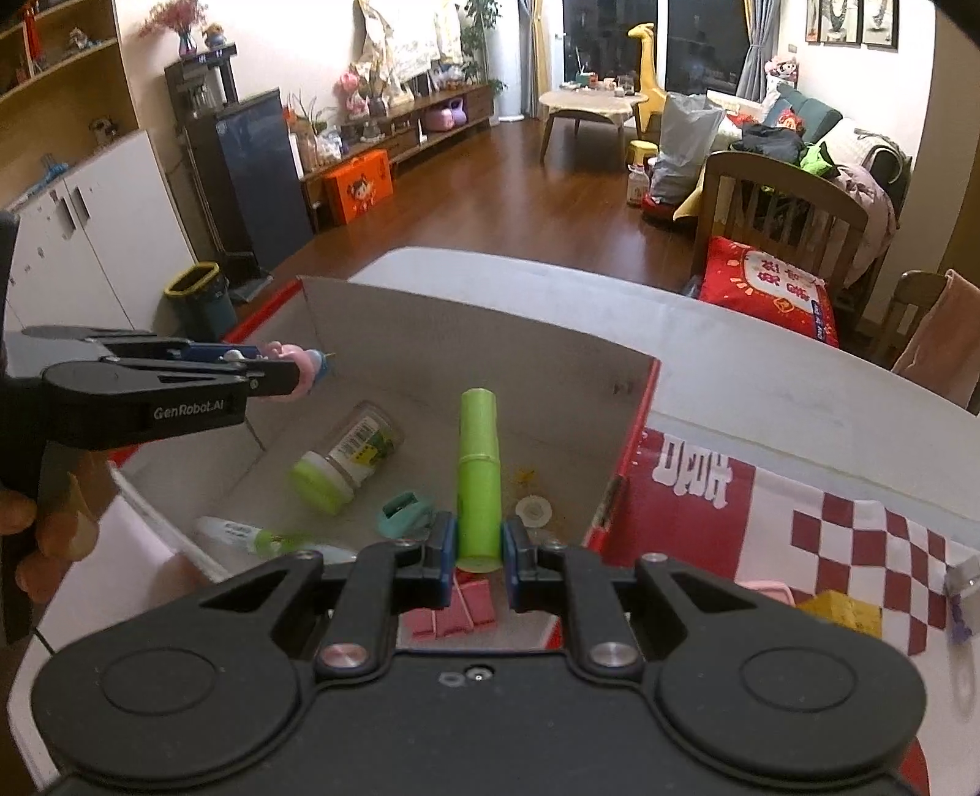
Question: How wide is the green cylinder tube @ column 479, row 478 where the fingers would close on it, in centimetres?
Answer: approx. 1.5 centimetres

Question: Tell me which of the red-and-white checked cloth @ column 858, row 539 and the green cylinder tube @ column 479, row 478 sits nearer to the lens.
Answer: the green cylinder tube

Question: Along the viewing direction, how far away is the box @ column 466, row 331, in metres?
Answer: approx. 0.300 metres

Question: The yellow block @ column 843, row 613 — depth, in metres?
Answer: approx. 0.184 metres

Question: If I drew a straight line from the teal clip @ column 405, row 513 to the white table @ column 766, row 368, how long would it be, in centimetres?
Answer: approx. 36.0 centimetres

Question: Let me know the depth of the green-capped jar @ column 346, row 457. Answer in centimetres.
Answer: approx. 29.7 centimetres

